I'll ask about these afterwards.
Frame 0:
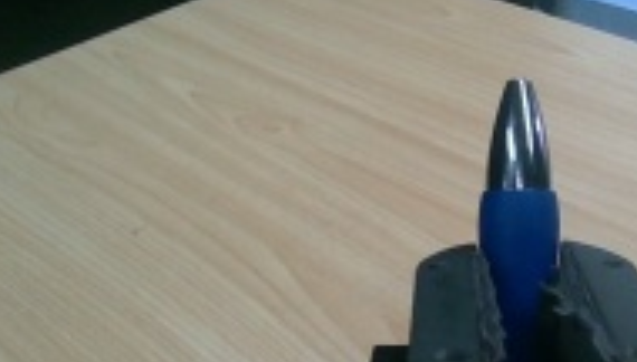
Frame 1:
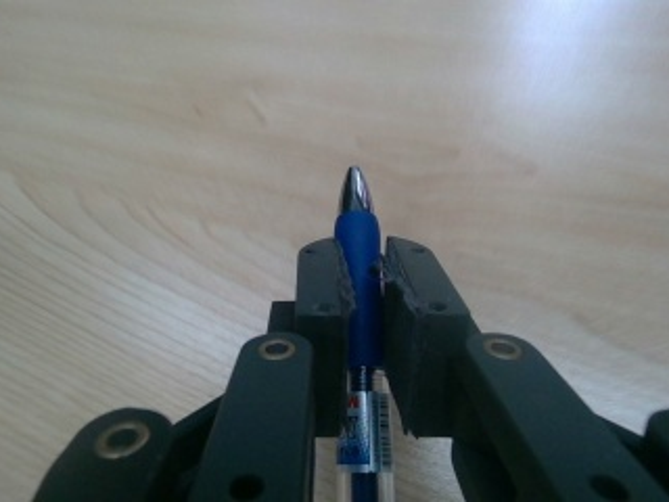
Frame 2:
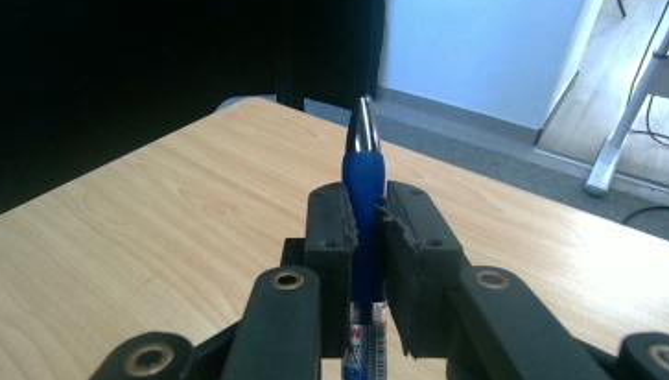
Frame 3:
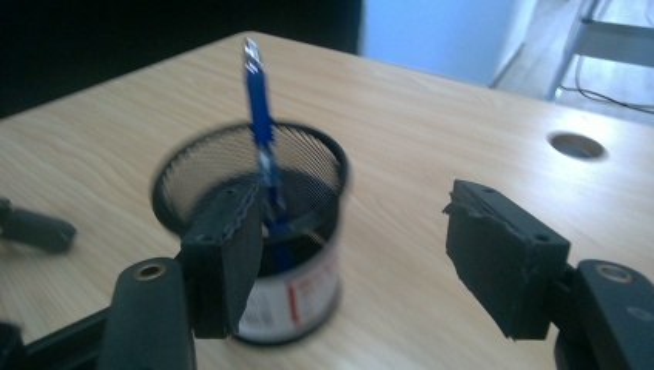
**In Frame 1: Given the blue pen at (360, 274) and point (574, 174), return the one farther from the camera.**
point (574, 174)

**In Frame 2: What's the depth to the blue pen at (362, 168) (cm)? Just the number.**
10

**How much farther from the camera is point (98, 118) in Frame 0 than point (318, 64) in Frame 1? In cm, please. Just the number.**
21

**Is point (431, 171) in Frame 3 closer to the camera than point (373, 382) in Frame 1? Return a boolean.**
false

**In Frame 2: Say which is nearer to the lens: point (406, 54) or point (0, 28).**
point (0, 28)

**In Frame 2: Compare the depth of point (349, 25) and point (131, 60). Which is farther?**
point (349, 25)

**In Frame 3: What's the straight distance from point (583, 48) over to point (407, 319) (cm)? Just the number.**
181

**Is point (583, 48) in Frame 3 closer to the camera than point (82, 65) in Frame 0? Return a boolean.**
false

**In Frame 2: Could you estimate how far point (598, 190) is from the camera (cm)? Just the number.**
142

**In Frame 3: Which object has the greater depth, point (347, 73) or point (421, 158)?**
point (347, 73)

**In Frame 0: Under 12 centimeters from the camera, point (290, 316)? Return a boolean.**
false

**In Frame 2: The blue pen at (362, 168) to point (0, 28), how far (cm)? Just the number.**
100

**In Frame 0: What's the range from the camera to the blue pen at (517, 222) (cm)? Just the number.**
10

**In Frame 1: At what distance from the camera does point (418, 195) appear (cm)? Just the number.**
15

